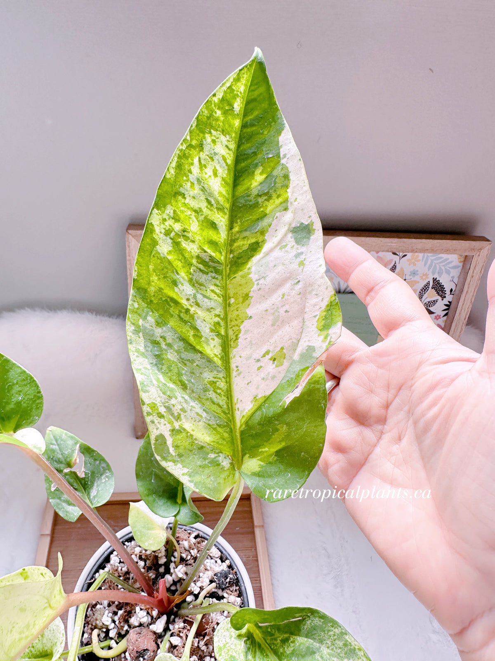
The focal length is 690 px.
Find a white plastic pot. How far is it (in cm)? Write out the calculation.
Pixel: (128, 536)
Opposite edges: (79, 577), (241, 561)
Size in the image = √((241 - 79)² + (577 - 561)²) = 163 px
True size ≈ 9.8 cm
Distance = focal length × true size / size in the image = 690 × 9.8 / 163 = 41.5 cm
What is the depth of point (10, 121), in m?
0.479
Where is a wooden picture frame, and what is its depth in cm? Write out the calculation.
Pixel: (379, 245)
Opposite edges: (128, 285), (487, 256)
Size in the image = √((487 - 128)² + (285 - 256)²) = 360 px
True size ≈ 28.0 cm
Distance = focal length × true size / size in the image = 690 × 28.0 / 360 = 53.7 cm
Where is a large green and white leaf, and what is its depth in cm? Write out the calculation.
Pixel: (233, 300)
Opposite edges: (220, 498), (256, 52)
Size in the image = √((256 - 220)² + (498 - 52)²) = 447 px
True size ≈ 18.6 cm
Distance = focal length × true size / size in the image = 690 × 18.6 / 447 = 28.7 cm
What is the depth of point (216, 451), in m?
0.314
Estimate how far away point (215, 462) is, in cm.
31.3
